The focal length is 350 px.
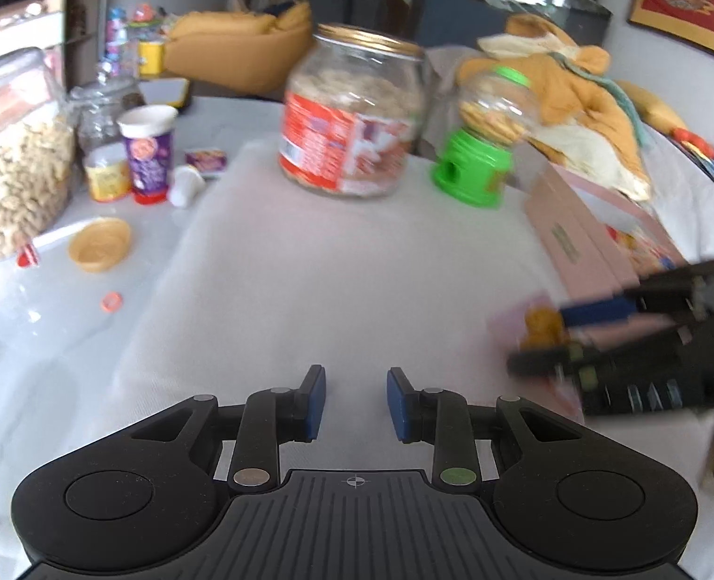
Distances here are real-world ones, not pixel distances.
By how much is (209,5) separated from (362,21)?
3053mm

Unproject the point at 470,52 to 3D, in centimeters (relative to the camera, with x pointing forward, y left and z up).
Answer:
(115.4, -47.0, 98.2)

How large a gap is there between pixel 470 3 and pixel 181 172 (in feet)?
4.907

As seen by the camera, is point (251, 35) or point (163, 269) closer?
point (163, 269)

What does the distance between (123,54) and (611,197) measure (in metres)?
3.113

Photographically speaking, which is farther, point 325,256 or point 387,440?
point 325,256

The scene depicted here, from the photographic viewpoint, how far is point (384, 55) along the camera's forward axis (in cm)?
22.4

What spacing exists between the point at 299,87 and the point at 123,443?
266 mm

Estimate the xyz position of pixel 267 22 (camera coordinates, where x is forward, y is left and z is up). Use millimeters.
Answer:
(1110, 372, 1115)

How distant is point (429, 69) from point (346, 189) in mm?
1388

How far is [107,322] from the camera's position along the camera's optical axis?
286 millimetres

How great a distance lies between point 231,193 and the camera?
26.4cm

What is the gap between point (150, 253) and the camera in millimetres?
361

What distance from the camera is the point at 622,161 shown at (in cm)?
78.9

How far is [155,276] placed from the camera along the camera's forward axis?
34.0cm

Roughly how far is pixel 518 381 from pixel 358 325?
0.105 metres

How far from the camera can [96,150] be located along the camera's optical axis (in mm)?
357

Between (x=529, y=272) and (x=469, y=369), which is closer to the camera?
(x=469, y=369)

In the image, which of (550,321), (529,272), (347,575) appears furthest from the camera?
(529,272)

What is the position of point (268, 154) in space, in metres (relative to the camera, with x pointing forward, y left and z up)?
(0.323, 0.088, 0.134)

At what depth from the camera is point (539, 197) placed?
0.340m

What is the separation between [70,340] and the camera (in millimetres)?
258

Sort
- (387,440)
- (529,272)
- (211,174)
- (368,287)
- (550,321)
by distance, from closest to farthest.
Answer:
(387,440), (550,321), (368,287), (529,272), (211,174)
